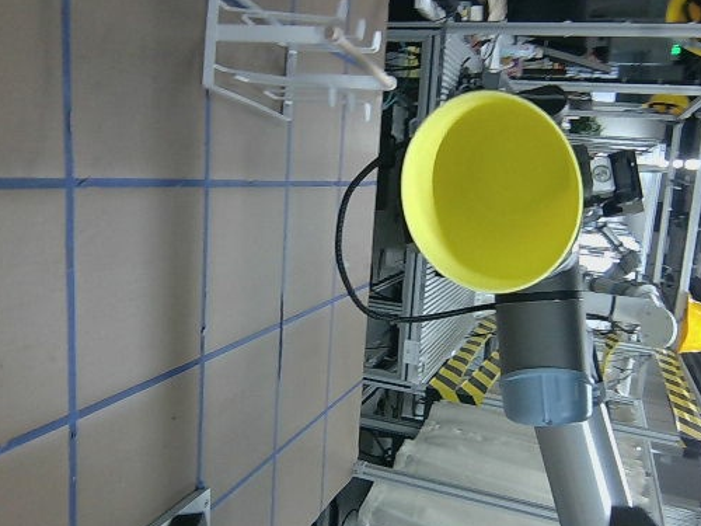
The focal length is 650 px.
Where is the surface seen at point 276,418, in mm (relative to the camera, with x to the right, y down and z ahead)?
(-130, 275, 1139)

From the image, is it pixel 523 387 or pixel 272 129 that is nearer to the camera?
pixel 523 387

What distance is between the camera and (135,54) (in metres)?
0.689

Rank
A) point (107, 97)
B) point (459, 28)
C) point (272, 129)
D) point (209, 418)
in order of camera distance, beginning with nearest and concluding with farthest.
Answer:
point (107, 97) < point (209, 418) < point (272, 129) < point (459, 28)

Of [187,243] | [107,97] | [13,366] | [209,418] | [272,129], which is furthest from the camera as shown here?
[272,129]

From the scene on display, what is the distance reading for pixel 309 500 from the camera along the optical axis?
1334 millimetres

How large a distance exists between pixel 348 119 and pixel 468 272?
936 millimetres

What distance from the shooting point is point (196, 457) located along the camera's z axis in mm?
899

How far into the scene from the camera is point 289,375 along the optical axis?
116.1cm

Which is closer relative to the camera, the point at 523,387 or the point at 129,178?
the point at 523,387

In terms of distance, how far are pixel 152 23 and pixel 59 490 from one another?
19.61 inches

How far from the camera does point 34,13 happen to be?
22.23 inches

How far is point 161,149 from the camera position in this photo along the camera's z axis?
2.461 ft

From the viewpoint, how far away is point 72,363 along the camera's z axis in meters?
0.653

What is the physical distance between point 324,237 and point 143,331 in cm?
53.9

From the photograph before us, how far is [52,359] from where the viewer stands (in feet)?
2.060

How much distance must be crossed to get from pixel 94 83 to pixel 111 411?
349 mm

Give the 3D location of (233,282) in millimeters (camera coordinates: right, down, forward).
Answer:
(-169, 28, 938)

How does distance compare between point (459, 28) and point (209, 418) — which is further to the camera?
point (459, 28)

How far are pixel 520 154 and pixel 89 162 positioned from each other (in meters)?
0.441

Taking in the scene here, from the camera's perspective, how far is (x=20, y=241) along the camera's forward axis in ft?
1.893

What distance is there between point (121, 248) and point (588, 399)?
49.0cm

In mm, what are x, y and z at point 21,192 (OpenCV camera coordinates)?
(-287, -61, 573)
